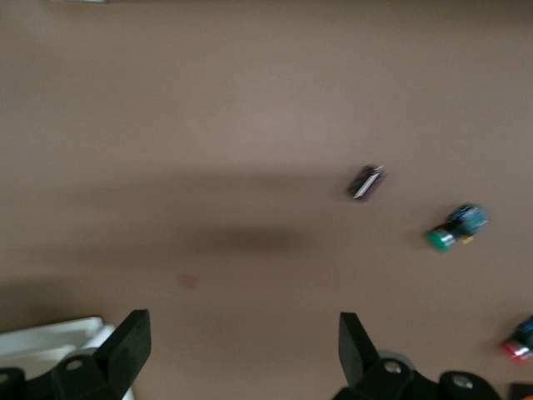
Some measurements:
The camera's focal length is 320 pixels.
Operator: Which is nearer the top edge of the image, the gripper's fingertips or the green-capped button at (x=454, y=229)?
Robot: The green-capped button at (x=454, y=229)
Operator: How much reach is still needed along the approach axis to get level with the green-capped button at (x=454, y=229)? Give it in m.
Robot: 0.306 m
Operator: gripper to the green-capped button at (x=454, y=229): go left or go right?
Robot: Right
